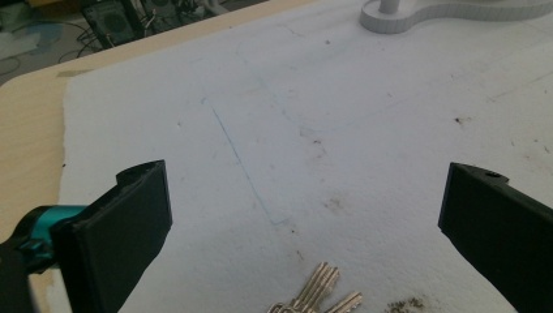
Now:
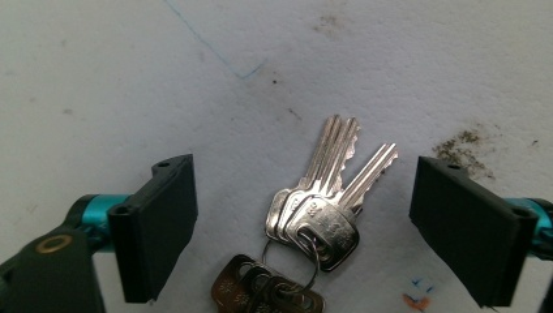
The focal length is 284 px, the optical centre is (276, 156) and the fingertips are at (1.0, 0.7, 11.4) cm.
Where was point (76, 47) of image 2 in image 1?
[188, 183]
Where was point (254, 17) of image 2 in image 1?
[291, 190]
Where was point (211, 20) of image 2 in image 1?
[266, 186]
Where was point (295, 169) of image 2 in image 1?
[291, 292]
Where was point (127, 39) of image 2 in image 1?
[216, 185]
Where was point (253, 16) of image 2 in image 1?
[291, 189]
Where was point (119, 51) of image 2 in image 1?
[209, 190]
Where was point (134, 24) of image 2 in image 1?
[223, 177]
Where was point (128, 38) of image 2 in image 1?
[217, 184]
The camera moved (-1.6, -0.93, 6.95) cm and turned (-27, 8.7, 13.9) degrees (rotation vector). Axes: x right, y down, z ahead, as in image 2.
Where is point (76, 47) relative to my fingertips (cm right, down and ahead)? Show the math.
Same point in image 1: (188, 183)
Lens distortion: small
Corrected for the turn = (188, 183) rotated by (27, -8.7, -13.9) degrees = (124, 72)
Shift in x = 124 - 76 = 48 px
Pixels from centre = 124 - 276 = -152 px
Depth = (focal length * move right - pixels from centre * move ahead) / shift = (284 * (-1.6) - (-152) * 6.95) / 48 = (-454.4 - (-1056.4)) / 48 = 602 / 48 = 12.5 cm
Right of the camera = (x - centre x) * depth / focal length = (76 - 276) * 12.5 / 284 = -8.8 cm
Down from the camera = (y - centre y) * depth / focal length = (47 - 156) * 12.5 / 284 = -4.8 cm
From the fingertips = (right, down, depth) - fingertips = (-8.8, -4.8, 12.5) - (1.0, 0.7, 11.4) = (-9.8, -5.5, 1.1) cm
Would closing now pinch that exact spot? no
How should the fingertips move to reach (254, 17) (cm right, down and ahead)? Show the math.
Same point in image 1: (291, 190)
Lens distortion: small
Corrected for the turn = (291, 190) rotated by (27, -8.7, -13.9) degrees = (238, 53)
Shift in y = 53 - 17 = 36 px
Pixels from centre = 53 - 156 = -103 px
Depth = (focal length * move down - pixels from centre * move ahead) / shift = (284 * (-0.93) - (-103) * 6.95) / 36 = (-264.12 - (-715.85)) / 36 = 451.73 / 36 = 12.5 cm
Right of the camera = (x - centre x) * depth / focal length = (254 - 276) * 12.5 / 284 = -1.0 cm
Down from the camera = (y - centre y) * depth / focal length = (17 - 156) * 12.5 / 284 = -6.1 cm
From the fingertips = (right, down, depth) - fingertips = (-1.0, -6.1, 12.5) - (1.0, 0.7, 11.4) = (-2.0, -6.8, 1.1) cm
Would closing now pinch that exact spot? no
